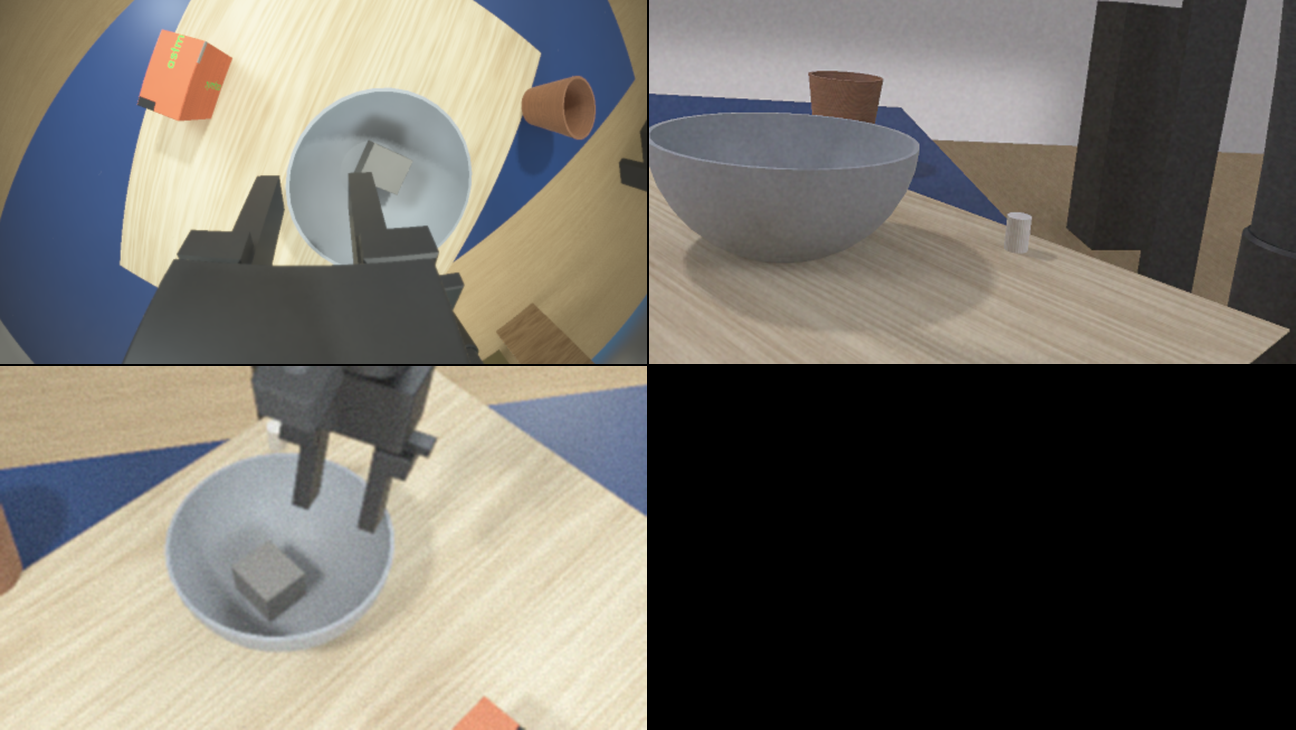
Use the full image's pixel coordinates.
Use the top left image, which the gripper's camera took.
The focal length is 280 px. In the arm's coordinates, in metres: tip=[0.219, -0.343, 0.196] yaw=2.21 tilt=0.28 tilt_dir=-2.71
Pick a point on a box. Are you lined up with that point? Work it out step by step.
Box: pixel (183, 77)
Where the gripper would land: (316, 150)
Error right in the picture ~ -0.107 m
Error up in the picture ~ 0.074 m
Picture right, in the arm's axes = (cos(yaw), sin(yaw)) = (cos(2.21), sin(2.21)) = (-0.597, 0.803)
Picture up, in the arm's axes = (-sin(yaw), cos(yaw)) = (-0.803, -0.597)
Move = error right * picture right + error up * picture up = -0.107 * (-0.597, 0.803) + 0.074 * (-0.803, -0.597) = (0.004, -0.130) m
Goal = tip + move = (0.219, -0.343) + (0.004, -0.130) = (0.223, -0.473) m
Length of the move = sqrt(0.004**2 + (-0.130)**2) = 0.130 m
Lined up (within 0.02 m)? 0.130 >= 0.02, so no
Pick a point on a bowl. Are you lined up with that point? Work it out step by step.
Bowl: pixel (342, 151)
Where the gripper would land: (316, 150)
Error right in the picture ~ 0.027 m
Error up in the picture ~ -0.004 m
Picture right, in the arm's axes = (cos(yaw), sin(yaw)) = (cos(2.21), sin(2.21)) = (-0.597, 0.803)
Picture up, in the arm's axes = (-sin(yaw), cos(yaw)) = (-0.803, -0.597)
Move = error right * picture right + error up * picture up = 0.027 * (-0.597, 0.803) + (-0.004) * (-0.803, -0.597) = (-0.013, 0.024) m
Goal = tip + move = (0.219, -0.343) + (-0.013, 0.024) = (0.206, -0.319) m
Length of the move = sqrt((-0.013)**2 + 0.024**2) = 0.027 m
Lined up (within 0.02 m)? 0.027 >= 0.02, so no
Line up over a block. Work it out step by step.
Block: pixel (385, 166)
Where the gripper would land: (316, 150)
Error right in the picture ~ 0.065 m
Error up in the picture ~ -0.017 m
Picture right, in the arm's axes = (cos(yaw), sin(yaw)) = (cos(2.21), sin(2.21)) = (-0.597, 0.803)
Picture up, in the arm's axes = (-sin(yaw), cos(yaw)) = (-0.803, -0.597)
Move = error right * picture right + error up * picture up = 0.065 * (-0.597, 0.803) + (-0.017) * (-0.803, -0.597) = (-0.025, 0.062) m
Goal = tip + move = (0.219, -0.343) + (-0.025, 0.062) = (0.194, -0.281) m
Length of the move = sqrt((-0.025)**2 + 0.062**2) = 0.067 m
Already lined up (within 0.02 m)? 0.067 >= 0.02, so no
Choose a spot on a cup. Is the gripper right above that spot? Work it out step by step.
Cup: pixel (551, 106)
Where the gripper would land: (316, 150)
Error right in the picture ~ 0.256 m
Error up in the picture ~ 0.046 m
Picture right, in the arm's axes = (cos(yaw), sin(yaw)) = (cos(2.21), sin(2.21)) = (-0.597, 0.803)
Picture up, in the arm's axes = (-sin(yaw), cos(yaw)) = (-0.803, -0.597)
Move = error right * picture right + error up * picture up = 0.256 * (-0.597, 0.803) + 0.046 * (-0.803, -0.597) = (-0.190, 0.178) m
Goal = tip + move = (0.219, -0.343) + (-0.190, 0.178) = (0.029, -0.165) m
Length of the move = sqrt((-0.190)**2 + 0.178**2) = 0.260 m
Lined up (within 0.02 m)? 0.260 >= 0.02, so no
